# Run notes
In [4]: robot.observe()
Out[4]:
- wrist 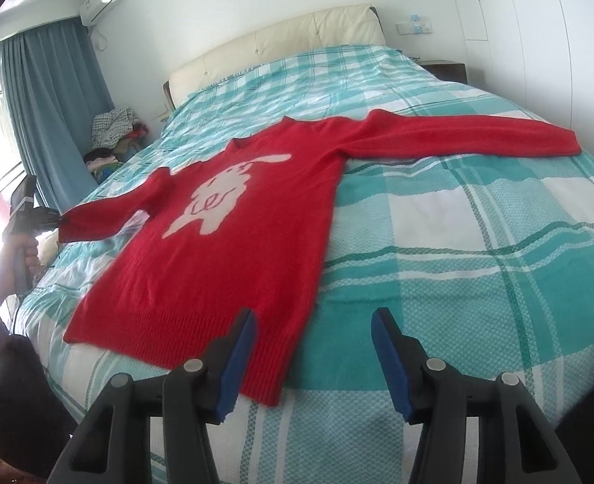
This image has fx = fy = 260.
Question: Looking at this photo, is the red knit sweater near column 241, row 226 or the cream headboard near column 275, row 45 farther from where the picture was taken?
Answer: Given the red knit sweater near column 241, row 226 and the cream headboard near column 275, row 45, the farther one from the lens is the cream headboard.

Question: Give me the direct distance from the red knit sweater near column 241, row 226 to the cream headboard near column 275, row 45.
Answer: The direct distance between the red knit sweater near column 241, row 226 and the cream headboard near column 275, row 45 works out to 169.6 centimetres.

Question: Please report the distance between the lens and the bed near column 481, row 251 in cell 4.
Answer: In camera coordinates, the bed near column 481, row 251 in cell 4 has a depth of 15.7 centimetres.

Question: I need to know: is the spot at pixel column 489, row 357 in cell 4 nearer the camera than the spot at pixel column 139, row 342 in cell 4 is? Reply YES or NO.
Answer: YES

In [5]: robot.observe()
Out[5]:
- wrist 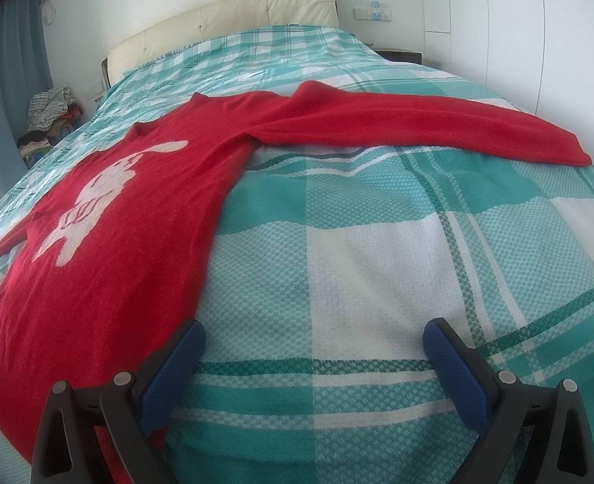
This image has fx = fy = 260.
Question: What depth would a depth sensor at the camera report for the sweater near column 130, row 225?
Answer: The distance between the lens and the sweater near column 130, row 225 is 15.8 centimetres.

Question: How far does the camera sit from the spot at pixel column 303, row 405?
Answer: In this image, the depth of the spot at pixel column 303, row 405 is roughly 7.6 centimetres.

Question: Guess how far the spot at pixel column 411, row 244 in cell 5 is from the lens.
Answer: The camera is separated from the spot at pixel column 411, row 244 in cell 5 by 12.5 centimetres.

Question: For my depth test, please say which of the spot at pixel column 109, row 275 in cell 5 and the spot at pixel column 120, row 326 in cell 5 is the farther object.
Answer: Out of the spot at pixel column 109, row 275 in cell 5 and the spot at pixel column 120, row 326 in cell 5, the one further from the camera is the spot at pixel column 109, row 275 in cell 5.

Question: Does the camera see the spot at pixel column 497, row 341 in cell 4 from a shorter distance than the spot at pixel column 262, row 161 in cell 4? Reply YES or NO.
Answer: YES

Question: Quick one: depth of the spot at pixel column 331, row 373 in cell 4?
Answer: Measured from the camera, the spot at pixel column 331, row 373 in cell 4 is 13.7 centimetres away.

